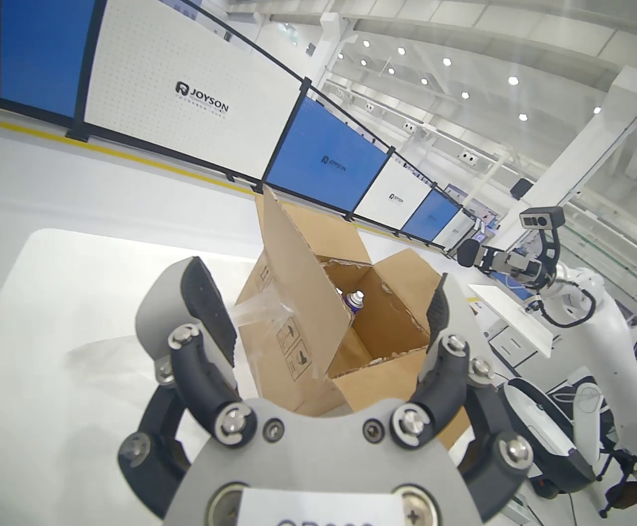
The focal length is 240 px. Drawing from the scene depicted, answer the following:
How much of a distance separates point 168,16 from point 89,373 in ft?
7.30

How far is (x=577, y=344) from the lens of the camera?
2288mm

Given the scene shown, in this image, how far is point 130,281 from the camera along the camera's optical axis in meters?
0.40

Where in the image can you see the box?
(294, 284)

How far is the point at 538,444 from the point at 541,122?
6653 mm

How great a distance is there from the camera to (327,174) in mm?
2934

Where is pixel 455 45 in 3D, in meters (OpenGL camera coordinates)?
(2.991, 5.017, -5.042)

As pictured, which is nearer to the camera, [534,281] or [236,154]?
[534,281]

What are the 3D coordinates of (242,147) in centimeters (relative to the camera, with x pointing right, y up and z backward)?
(-79.4, 112.8, -227.1)

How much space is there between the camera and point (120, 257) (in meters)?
0.42

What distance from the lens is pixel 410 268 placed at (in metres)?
0.57

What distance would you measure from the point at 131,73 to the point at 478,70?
6789 millimetres

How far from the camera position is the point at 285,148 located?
2.48 metres

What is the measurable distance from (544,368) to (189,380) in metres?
3.58

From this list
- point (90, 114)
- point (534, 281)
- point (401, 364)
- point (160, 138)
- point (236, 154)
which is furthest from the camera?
point (236, 154)

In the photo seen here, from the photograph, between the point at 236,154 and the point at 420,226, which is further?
the point at 420,226

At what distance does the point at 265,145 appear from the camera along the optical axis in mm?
2361

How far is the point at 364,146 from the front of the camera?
2.87 m
